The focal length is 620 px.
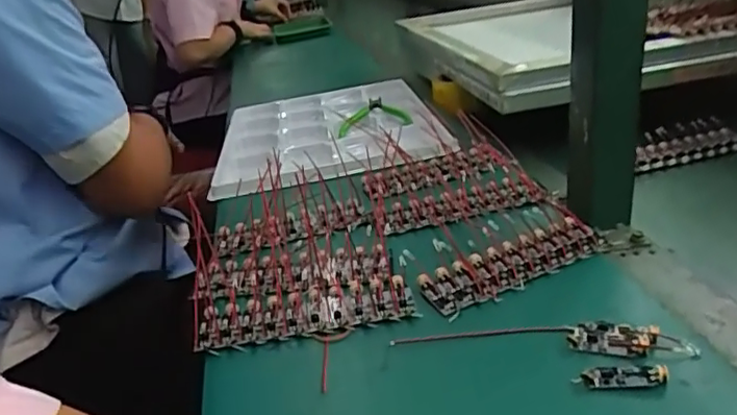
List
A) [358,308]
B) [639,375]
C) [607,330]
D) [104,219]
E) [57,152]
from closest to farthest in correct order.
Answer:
[639,375] → [607,330] → [358,308] → [57,152] → [104,219]

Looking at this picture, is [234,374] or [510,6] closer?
[234,374]

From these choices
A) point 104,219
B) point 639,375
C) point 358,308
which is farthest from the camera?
point 104,219

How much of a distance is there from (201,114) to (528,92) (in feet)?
4.132

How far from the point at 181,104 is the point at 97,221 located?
3.664 feet

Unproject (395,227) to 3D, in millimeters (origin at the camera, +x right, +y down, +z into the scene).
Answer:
(24, 18, 557)

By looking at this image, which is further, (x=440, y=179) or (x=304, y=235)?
(x=440, y=179)

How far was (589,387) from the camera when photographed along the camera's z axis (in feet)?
1.170

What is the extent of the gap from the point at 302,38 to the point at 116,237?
4.112 ft

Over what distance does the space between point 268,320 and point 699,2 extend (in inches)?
28.10

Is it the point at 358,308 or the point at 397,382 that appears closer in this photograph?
the point at 397,382

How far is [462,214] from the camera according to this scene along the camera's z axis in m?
0.570

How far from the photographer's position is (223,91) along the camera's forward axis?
1.713 meters

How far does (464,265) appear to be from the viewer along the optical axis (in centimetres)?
47.9

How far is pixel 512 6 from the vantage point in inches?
50.33

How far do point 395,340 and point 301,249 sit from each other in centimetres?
15.2

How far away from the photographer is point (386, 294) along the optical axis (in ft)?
1.503

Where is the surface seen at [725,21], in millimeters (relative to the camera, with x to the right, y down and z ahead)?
(437, -228, 755)

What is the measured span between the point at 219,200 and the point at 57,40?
0.739 feet

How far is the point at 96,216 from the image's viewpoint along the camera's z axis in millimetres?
715

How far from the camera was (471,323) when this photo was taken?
1.396 ft

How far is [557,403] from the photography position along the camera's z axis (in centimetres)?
35.4

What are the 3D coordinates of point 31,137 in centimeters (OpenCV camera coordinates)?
(-33.8, -7.0, 61.8)
